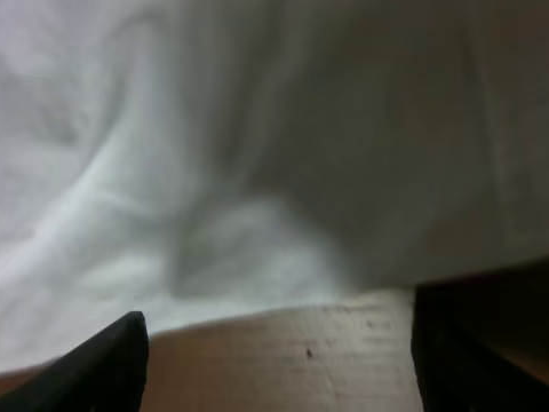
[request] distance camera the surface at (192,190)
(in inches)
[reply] 4.1
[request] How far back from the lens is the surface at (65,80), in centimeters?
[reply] 10.5
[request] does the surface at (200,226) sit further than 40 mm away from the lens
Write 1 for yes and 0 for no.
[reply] 1
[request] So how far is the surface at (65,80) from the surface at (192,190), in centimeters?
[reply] 4.8
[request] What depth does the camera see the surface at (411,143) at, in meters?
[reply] 0.083
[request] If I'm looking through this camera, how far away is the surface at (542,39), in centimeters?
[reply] 7.1
